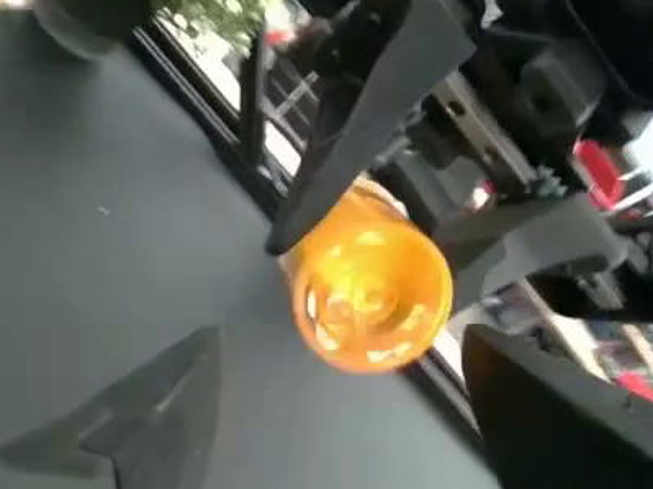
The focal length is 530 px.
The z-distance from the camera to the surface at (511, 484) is 88mm.
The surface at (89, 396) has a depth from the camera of 249mm.
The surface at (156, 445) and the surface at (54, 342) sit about 216mm from each other.
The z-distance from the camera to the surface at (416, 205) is 482mm.
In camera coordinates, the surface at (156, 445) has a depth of 66mm.
